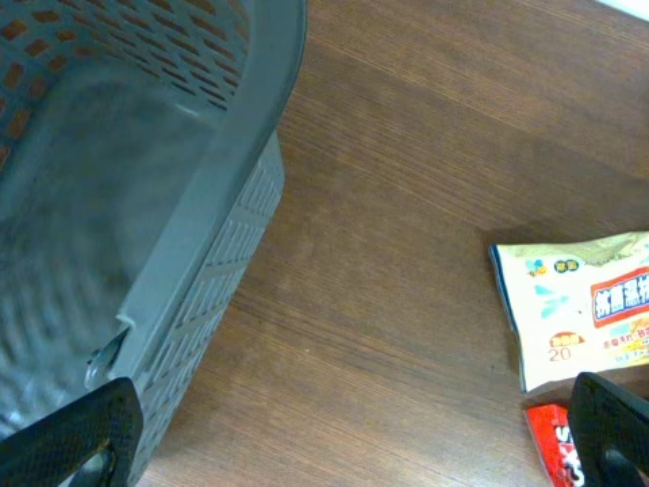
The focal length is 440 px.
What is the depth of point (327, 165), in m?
0.426
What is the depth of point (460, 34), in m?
0.432
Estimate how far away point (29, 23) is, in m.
0.334
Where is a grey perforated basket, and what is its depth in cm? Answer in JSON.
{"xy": [106, 100], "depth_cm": 40.3}
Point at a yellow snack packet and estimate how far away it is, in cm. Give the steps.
Location: (637, 298)
Edges: (620, 235), (643, 363)
Apparent size = √((643 − 620)² + (363 − 235)²) = 130 px
True size ≈ 11.7 cm
Depth = focal length × true size / apparent size = 440 × 11.7 / 130 = 39.6 cm
